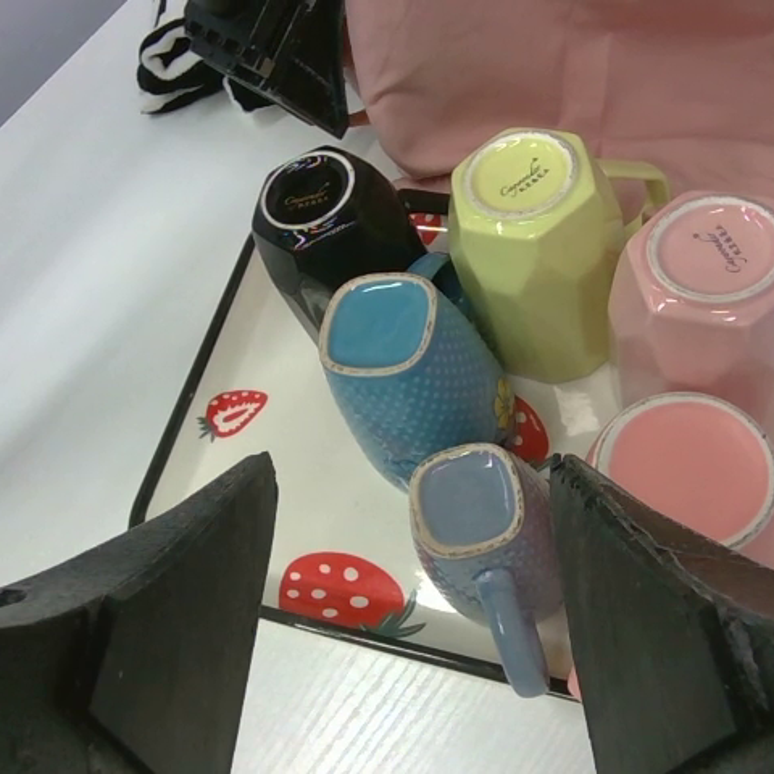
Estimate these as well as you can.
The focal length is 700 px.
**If tape were laid horizontally from the left edge of the picture, which would it reach only using more tape, the pink cup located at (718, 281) or the handle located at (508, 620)?**
The pink cup

**With y measured upward from the image's bottom edge, which of the mug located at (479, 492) or the pink cup comes first when sorting by y descending?**
The pink cup

**If this picture were rotated 90 degrees counterclockwise, which of the pink cup or the mug would be further left?**
The pink cup

**If the picture were mirrored vertically, on which side of the handle would the pink cup show up, right or left?**
Right

